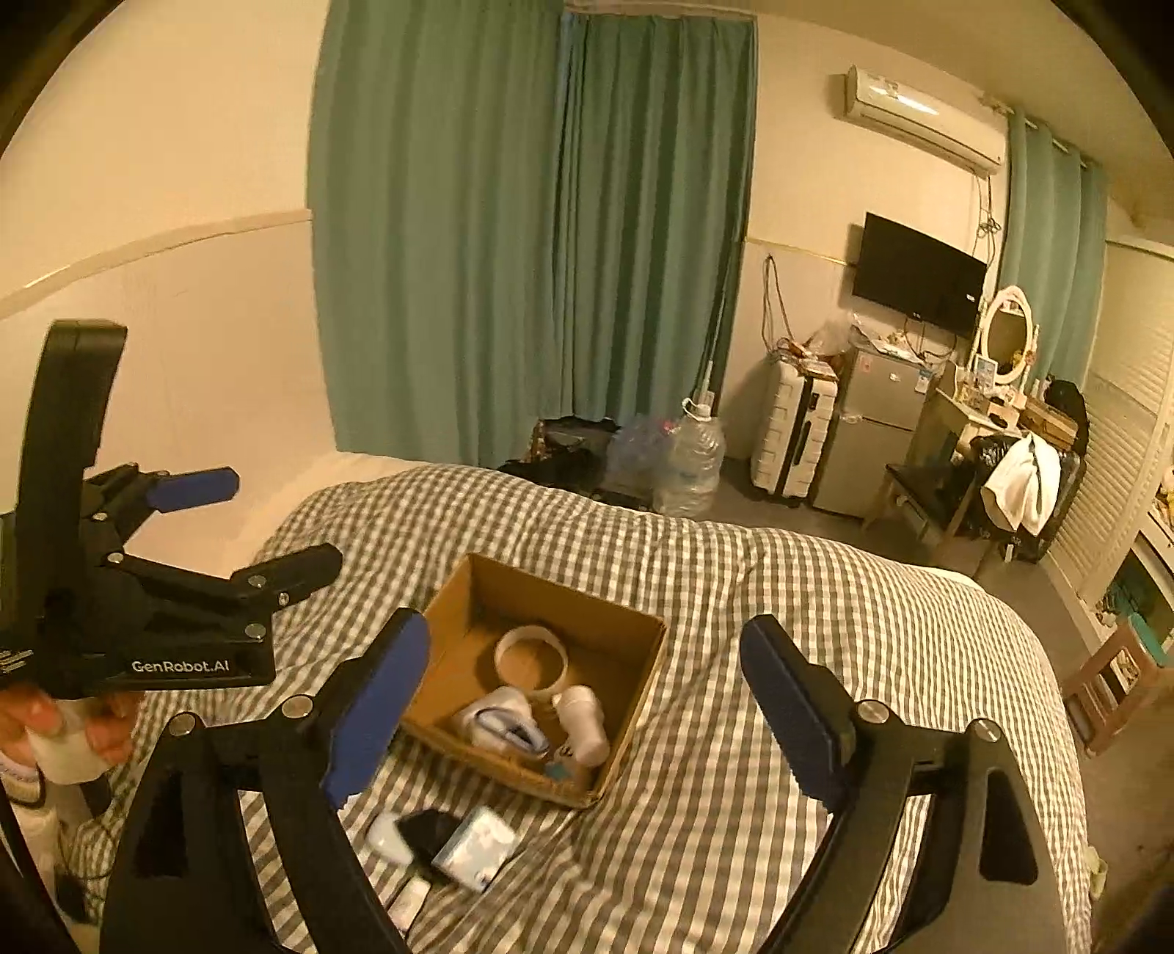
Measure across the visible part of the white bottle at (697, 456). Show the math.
Actual size ≈ 23.0 cm
Opposite edges: (669, 448), (721, 464)
Size in pixels = √((721 - 669)² + (464 - 448)²) = 54 px
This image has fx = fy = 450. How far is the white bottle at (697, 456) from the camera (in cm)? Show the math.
Distance = focal length × actual size / size in pixels = 450 × 23.0 / 54 = 191.7 cm
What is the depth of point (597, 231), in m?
2.060
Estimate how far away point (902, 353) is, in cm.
161.2
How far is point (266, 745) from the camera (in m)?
0.064
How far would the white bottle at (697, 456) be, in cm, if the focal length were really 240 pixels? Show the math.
Distance = focal length × actual size / size in pixels = 240 × 23.0 / 54 = 102.2 cm
